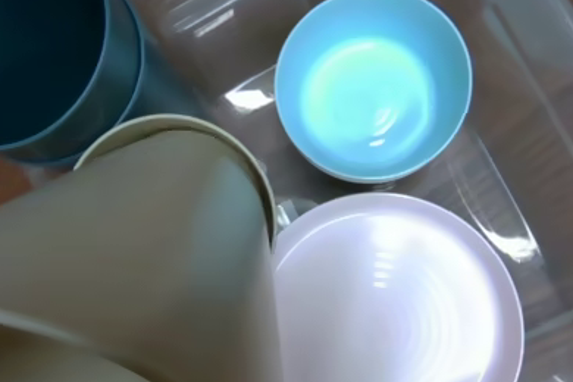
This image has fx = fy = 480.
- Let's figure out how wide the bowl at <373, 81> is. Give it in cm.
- 12.1 cm
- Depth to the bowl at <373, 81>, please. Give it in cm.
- 32.5 cm
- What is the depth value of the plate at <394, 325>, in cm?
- 33.2 cm
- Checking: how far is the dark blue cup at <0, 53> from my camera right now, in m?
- 0.213 m
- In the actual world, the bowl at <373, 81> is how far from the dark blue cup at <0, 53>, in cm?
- 22.0 cm
